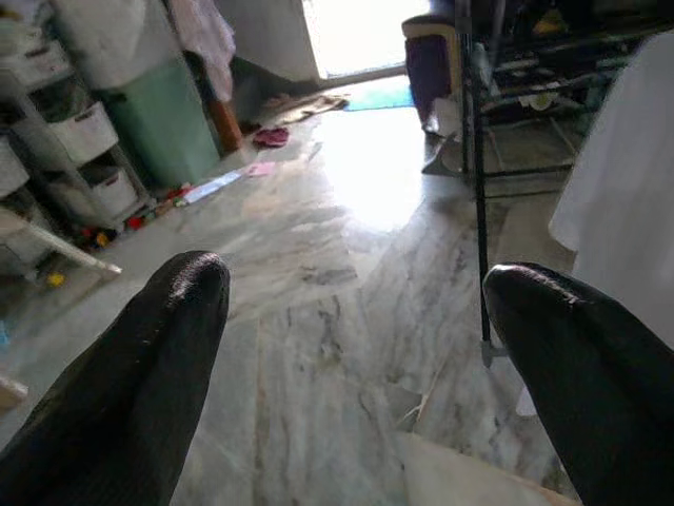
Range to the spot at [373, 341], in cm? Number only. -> 112.4
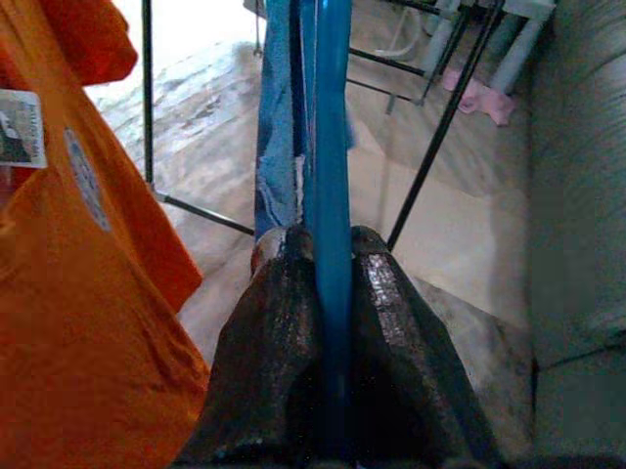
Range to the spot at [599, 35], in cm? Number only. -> 84.3
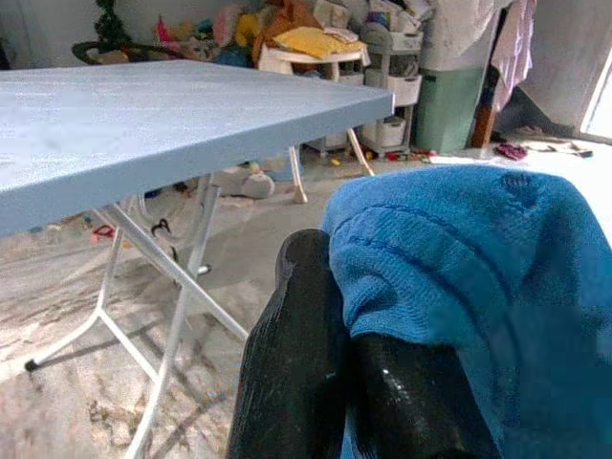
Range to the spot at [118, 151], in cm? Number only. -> 43.9
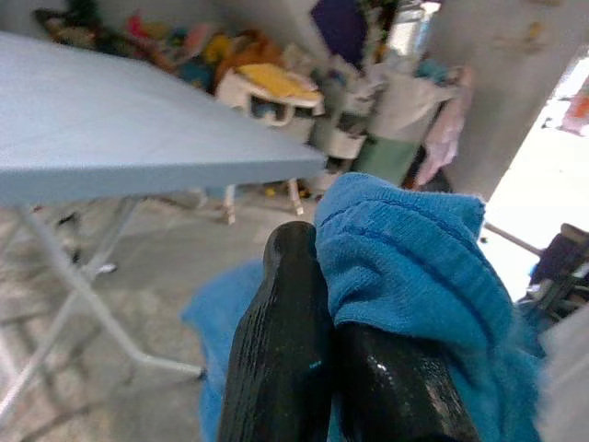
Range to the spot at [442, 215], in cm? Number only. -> 6.3
